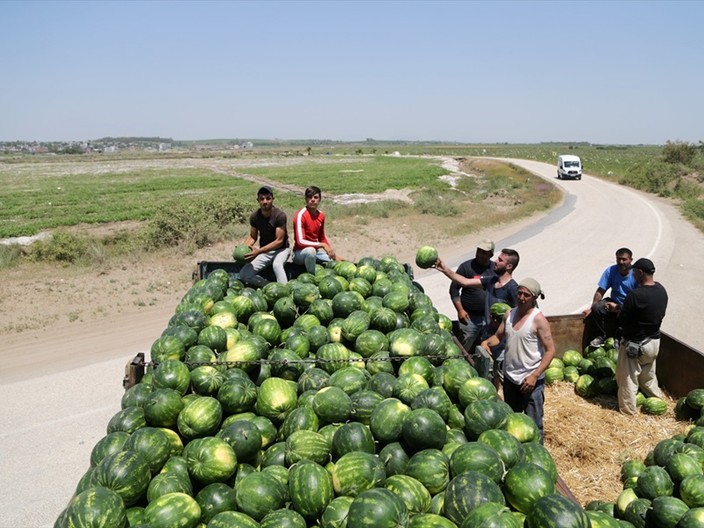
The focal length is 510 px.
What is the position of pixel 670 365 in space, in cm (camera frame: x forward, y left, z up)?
(733, -462, -148)

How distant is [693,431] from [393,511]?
14.9 feet

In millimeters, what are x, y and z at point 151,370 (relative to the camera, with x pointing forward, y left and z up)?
(5105, 2022, -1080)

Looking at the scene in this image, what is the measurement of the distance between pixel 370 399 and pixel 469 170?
2862 inches

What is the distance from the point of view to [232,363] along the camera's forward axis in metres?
4.98

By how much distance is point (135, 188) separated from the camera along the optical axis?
4916 cm

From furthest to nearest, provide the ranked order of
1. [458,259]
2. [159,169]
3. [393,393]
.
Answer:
[159,169], [458,259], [393,393]

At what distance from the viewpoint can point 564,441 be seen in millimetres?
6441

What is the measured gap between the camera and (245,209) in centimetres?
2370

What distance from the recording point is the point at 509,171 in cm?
5940

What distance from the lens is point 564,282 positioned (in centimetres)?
1451

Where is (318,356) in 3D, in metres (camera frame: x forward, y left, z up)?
(5.49, 0.37, -1.01)

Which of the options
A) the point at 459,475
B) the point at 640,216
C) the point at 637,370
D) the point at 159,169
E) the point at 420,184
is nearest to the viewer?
the point at 459,475

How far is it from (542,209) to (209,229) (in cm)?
2045

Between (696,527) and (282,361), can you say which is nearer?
(696,527)

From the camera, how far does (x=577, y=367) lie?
8072 millimetres

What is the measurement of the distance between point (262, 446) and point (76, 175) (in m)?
76.4

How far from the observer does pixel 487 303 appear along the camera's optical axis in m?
7.23

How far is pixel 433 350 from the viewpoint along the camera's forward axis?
213 inches

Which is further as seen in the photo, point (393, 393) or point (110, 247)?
point (110, 247)

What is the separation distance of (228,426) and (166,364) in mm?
983

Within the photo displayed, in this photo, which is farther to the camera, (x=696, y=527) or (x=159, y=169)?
(x=159, y=169)

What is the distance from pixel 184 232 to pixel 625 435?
51.6 ft
